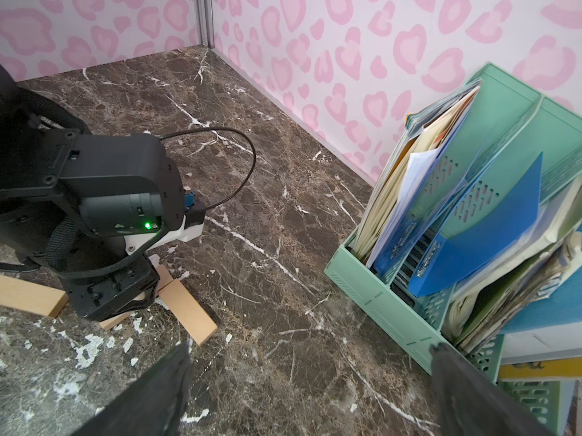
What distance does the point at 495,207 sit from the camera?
38.1 cm

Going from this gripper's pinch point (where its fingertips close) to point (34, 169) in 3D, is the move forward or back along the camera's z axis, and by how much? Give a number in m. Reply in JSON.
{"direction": "forward", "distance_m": 0.070}

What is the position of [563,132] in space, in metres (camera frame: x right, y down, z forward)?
(0.365, -0.108, 0.298)

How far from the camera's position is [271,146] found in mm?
556

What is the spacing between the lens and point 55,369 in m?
0.304

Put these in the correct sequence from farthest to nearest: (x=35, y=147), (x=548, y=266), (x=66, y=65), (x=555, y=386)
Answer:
(x=66, y=65)
(x=555, y=386)
(x=548, y=266)
(x=35, y=147)

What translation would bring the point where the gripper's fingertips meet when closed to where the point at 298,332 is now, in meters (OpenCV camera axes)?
(0.005, 0.108, 0.268)

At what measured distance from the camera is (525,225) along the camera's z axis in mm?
250

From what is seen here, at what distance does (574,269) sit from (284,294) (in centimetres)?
33.8

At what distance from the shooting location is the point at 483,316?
0.960 ft

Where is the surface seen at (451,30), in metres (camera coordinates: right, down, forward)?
(0.246, -0.267, 0.355)

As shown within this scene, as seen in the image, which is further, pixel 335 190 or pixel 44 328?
pixel 335 190

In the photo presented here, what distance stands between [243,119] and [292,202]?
0.243 m

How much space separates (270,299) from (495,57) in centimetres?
47.1

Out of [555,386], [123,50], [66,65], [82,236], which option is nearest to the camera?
[82,236]

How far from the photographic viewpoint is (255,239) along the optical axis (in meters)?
0.431

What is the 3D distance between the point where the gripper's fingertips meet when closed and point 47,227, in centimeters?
19.5

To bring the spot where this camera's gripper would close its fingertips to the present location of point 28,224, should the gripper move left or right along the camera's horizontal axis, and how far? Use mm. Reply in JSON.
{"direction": "left", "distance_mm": 172}

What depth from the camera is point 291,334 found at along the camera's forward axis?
36.0 centimetres

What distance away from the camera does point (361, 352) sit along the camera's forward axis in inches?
14.25

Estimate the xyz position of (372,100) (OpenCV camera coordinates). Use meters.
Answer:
(0.168, -0.226, 0.490)

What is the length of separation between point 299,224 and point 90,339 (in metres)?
0.326

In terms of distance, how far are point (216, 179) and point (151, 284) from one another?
0.833ft

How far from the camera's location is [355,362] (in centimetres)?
35.4

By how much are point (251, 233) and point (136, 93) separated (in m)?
0.414

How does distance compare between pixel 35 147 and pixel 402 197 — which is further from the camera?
pixel 402 197

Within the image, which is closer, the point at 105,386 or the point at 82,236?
the point at 82,236
